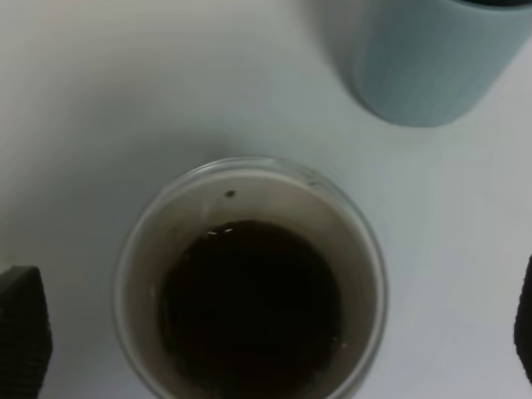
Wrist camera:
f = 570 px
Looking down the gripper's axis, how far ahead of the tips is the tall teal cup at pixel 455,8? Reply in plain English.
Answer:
To be level with the tall teal cup at pixel 455,8, the gripper must still advance 2.6 inches.
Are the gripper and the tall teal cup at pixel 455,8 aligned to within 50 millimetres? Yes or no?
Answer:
no
